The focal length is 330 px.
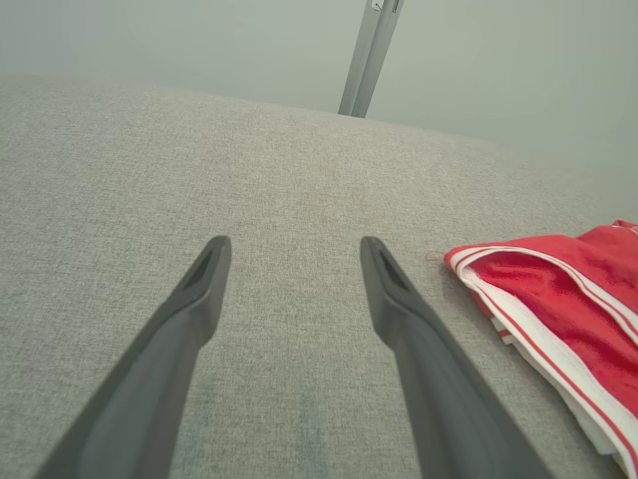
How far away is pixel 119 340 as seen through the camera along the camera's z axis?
144 millimetres

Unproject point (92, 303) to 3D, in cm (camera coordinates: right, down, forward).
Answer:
(-11.4, 3.2, 15.2)

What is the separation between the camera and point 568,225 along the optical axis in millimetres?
313

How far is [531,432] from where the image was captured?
16.7 centimetres

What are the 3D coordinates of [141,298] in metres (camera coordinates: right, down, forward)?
(-0.091, 0.031, 0.160)

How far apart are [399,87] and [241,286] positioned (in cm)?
63.7

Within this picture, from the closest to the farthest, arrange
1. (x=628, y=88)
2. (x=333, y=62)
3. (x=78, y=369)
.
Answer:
(x=78, y=369) → (x=333, y=62) → (x=628, y=88)

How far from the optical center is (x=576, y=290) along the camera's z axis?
206 mm

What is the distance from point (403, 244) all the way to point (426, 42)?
1.820ft

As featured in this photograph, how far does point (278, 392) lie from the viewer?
5.88 inches

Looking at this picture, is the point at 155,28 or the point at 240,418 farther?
the point at 155,28

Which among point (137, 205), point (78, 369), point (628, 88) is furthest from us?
point (628, 88)

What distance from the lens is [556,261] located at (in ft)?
0.690

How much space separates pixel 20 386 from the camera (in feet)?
0.399

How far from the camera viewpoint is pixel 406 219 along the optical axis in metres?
0.259

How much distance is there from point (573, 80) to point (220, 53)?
75.8cm

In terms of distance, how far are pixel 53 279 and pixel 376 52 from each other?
646mm

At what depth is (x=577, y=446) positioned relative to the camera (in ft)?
0.553

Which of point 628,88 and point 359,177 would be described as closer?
point 359,177

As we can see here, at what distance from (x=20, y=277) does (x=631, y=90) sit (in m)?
1.159

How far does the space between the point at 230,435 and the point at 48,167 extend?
0.724 feet

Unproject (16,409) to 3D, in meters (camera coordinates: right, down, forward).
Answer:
(-0.122, 0.069, 0.116)

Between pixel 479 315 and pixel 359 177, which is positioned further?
pixel 359 177
